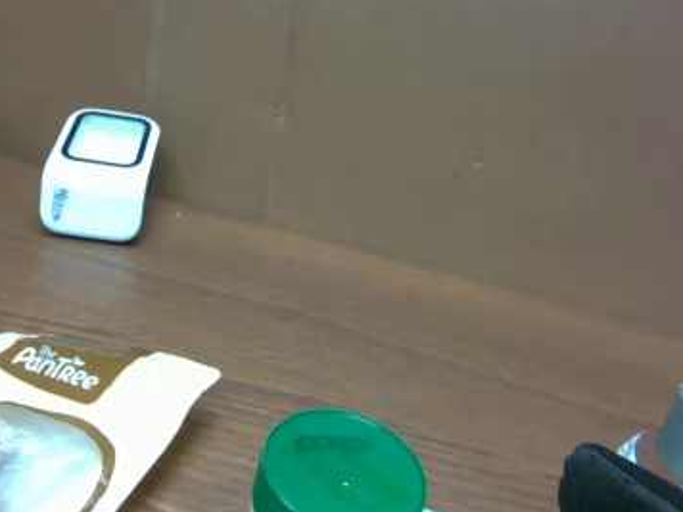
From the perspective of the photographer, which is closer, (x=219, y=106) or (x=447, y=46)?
(x=447, y=46)

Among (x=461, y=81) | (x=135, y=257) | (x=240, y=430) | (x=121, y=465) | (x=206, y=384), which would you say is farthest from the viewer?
(x=461, y=81)

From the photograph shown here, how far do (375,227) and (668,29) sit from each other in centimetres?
29.2

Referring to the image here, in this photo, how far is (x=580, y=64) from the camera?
54.2 cm

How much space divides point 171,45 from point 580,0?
0.366 meters

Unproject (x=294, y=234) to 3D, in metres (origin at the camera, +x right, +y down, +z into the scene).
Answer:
(-0.049, -0.022, 0.637)

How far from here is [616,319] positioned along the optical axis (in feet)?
2.027

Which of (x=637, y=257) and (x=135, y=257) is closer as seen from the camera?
(x=135, y=257)

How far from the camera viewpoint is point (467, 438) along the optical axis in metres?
0.408

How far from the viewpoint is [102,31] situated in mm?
604

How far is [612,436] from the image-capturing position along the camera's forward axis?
0.446m

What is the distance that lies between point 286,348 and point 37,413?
194mm

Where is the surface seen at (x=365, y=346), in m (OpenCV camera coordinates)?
(0.017, 0.068, 0.480)

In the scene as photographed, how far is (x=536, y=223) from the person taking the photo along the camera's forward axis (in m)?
0.601

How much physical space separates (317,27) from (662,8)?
27.8 centimetres

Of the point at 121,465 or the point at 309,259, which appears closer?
the point at 121,465

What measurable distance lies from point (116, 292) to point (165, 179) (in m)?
0.217

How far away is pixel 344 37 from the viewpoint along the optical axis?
1.856 feet

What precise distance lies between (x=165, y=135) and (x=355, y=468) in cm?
48.1

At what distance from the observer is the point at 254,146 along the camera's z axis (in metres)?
0.621

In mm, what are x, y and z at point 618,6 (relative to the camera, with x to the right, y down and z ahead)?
(219, -200, 522)

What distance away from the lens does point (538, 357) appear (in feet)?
1.708

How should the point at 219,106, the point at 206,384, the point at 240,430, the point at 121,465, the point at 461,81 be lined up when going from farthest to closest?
the point at 219,106
the point at 461,81
the point at 240,430
the point at 206,384
the point at 121,465
